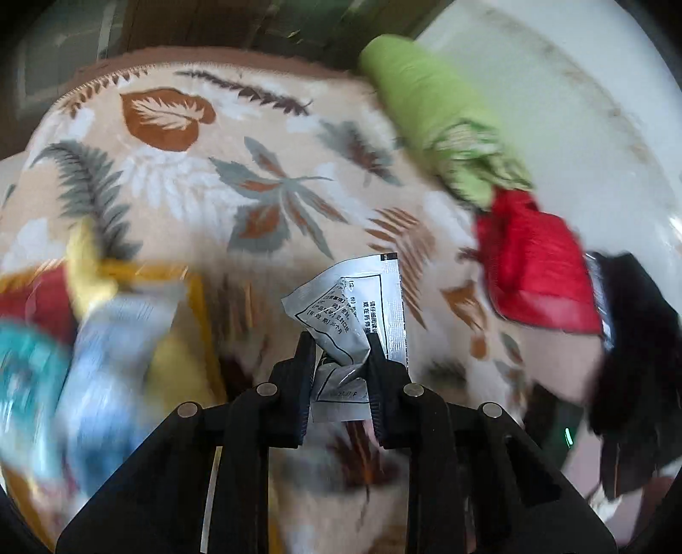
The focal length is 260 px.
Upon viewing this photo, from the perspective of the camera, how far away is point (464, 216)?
42.7 cm

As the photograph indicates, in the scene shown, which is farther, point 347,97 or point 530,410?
point 347,97

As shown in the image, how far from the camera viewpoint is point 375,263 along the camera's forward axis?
0.435ft

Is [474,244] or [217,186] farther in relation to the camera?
[474,244]

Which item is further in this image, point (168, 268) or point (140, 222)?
point (140, 222)

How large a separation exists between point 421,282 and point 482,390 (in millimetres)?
190

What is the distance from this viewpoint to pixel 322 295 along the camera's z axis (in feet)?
0.40

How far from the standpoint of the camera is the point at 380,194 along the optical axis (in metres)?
0.35

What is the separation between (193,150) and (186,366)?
213 mm

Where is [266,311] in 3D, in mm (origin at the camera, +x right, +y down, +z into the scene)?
(-58, 26, 207)

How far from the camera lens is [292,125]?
31.9cm

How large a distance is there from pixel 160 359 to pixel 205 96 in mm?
328

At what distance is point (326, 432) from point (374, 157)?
0.38m

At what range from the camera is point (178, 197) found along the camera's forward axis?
0.633 feet

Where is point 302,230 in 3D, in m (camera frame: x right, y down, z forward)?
(-0.035, -0.048, 0.255)

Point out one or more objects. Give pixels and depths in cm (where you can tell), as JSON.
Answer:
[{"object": "yellow-rimmed box", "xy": [200, 298], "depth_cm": 14.8}, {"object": "red quilted garment", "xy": [532, 265], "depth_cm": 36.2}, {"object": "rolled green cloth", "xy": [426, 114], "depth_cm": 34.5}, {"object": "crumpled silver sachet", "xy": [348, 307]}, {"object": "leaf-patterned blanket", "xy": [255, 169], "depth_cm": 25.4}]

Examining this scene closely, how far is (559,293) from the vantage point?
0.34 m

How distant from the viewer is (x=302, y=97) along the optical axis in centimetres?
36.3
